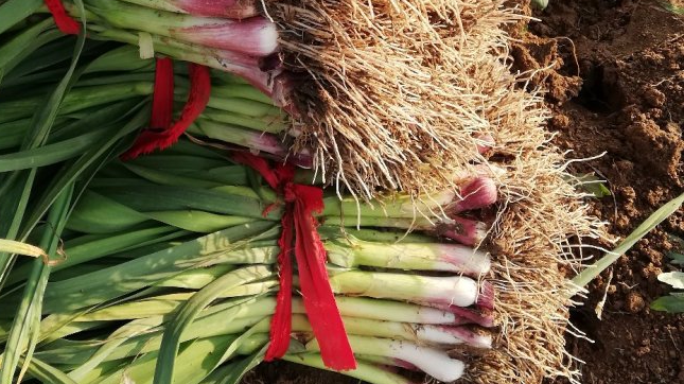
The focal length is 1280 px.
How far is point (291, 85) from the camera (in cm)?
53.8
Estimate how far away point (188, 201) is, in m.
0.572
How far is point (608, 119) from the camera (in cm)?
68.1
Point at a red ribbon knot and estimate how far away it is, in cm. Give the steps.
Location: (308, 267)
Endpoints: (280, 163), (326, 365)
Apparent size = sqrt((326 - 280)**2 + (365 - 163)**2) = 207 px
Actual size ~ 9.4 cm
Distance = focal length * actual size / apparent size = 1280 * 9.4 / 207 = 58.1 cm
